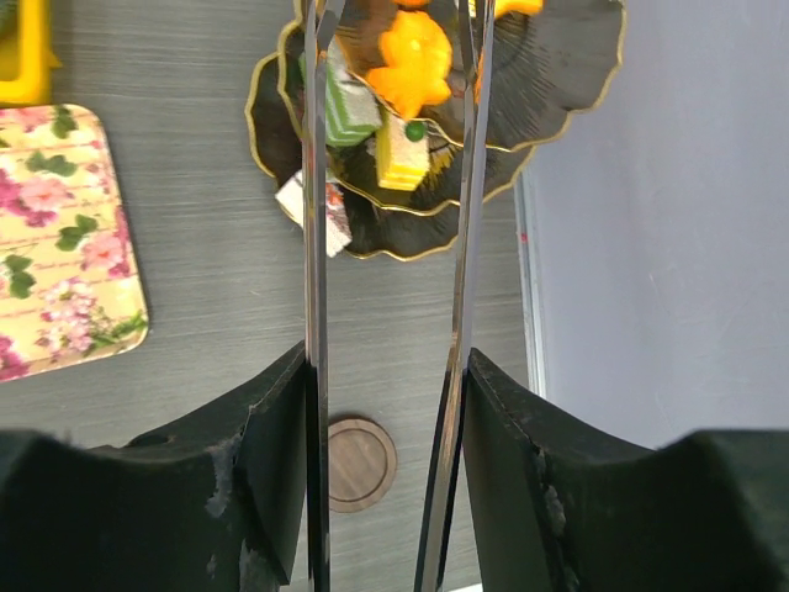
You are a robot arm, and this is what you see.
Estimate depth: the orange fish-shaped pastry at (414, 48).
About 23.5 centimeters from the camera.

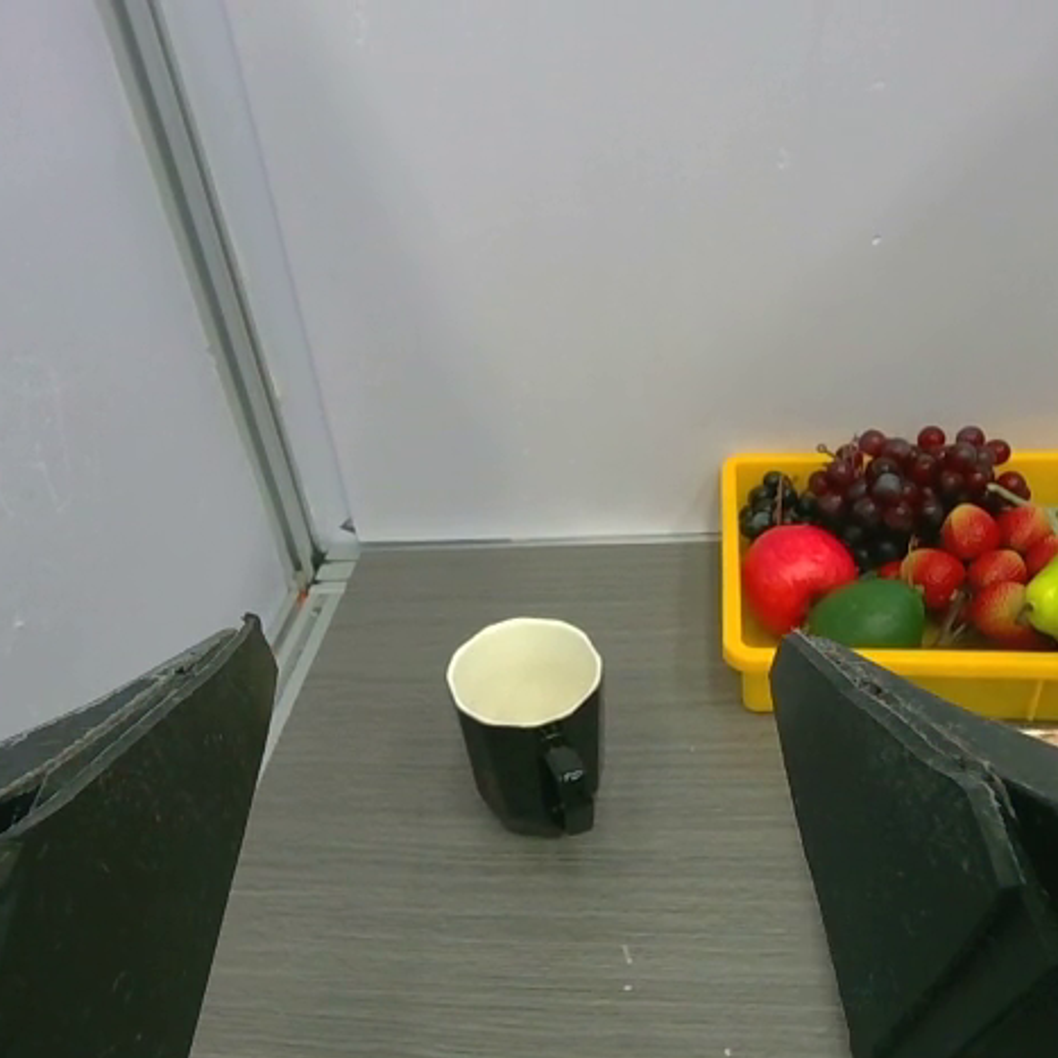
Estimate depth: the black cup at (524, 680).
About 51.9 centimeters from the camera.

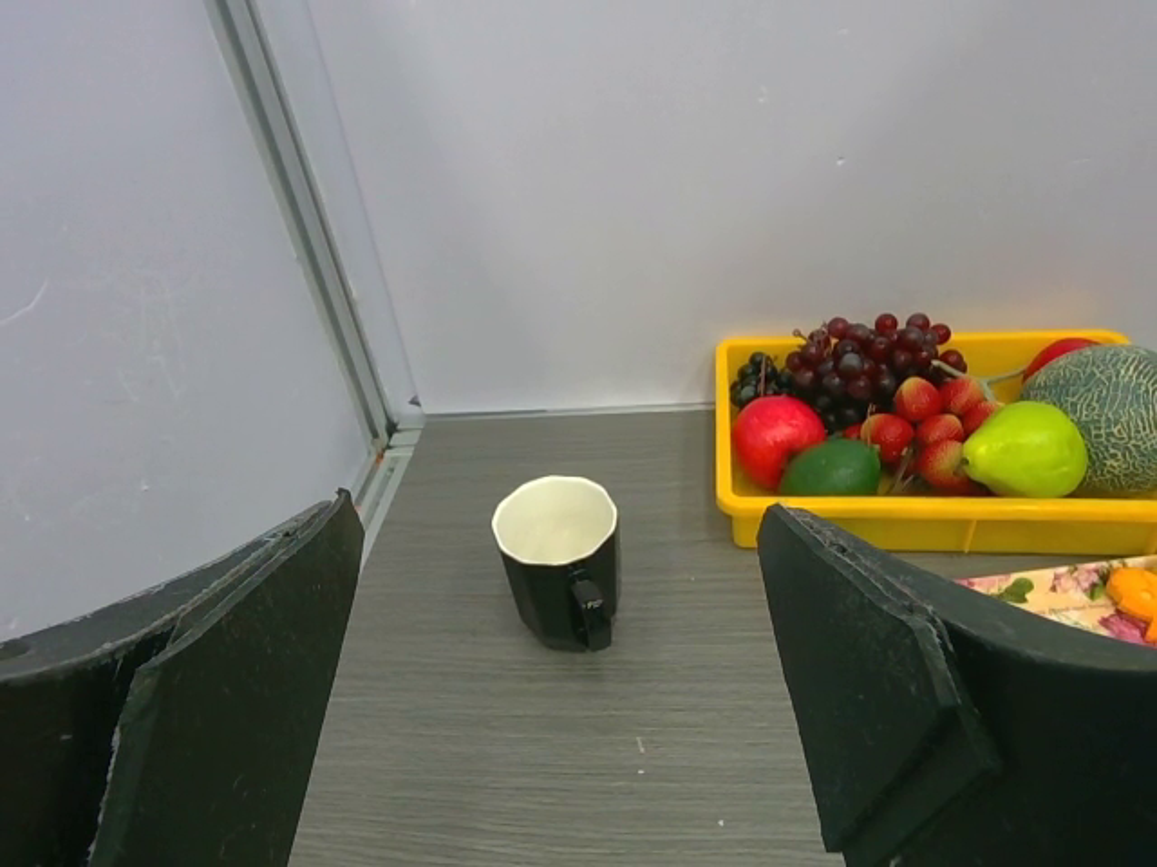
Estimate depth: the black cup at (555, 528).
About 51.2 centimeters from the camera.

